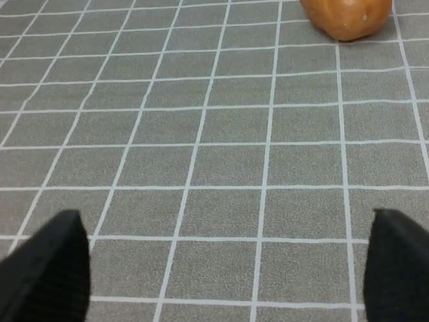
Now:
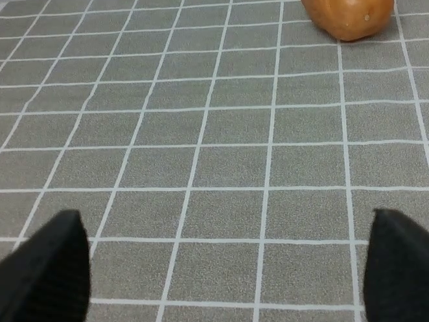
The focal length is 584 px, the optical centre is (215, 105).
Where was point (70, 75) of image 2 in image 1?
[68, 74]
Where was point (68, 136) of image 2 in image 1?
[66, 134]
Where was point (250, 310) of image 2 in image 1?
[247, 307]
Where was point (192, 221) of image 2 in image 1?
[190, 219]
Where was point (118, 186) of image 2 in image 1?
[116, 185]
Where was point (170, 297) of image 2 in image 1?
[167, 294]
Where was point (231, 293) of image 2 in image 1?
[229, 291]
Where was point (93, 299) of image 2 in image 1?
[92, 297]
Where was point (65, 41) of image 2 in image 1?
[63, 40]
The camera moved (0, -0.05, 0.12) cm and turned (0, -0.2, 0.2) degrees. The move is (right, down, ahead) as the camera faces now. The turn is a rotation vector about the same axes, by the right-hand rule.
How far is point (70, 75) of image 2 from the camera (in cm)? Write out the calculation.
Match in image 1: (68, 74)
Lens distortion: small
Corrected for the turn = (68, 74) rotated by (0, 0.2, -0.2) degrees = (70, 75)
Parallax in x = 70 - 70 = 0 px, too small to triangulate
Depth by eye ~ 47.0 cm
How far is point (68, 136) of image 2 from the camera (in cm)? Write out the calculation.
Match in image 1: (66, 134)
Lens distortion: small
Corrected for the turn = (66, 134) rotated by (0, 0.2, -0.2) degrees = (68, 134)
Parallax in y = 134 - 136 = -2 px, too small to triangulate
Depth by eye ~ 40.4 cm
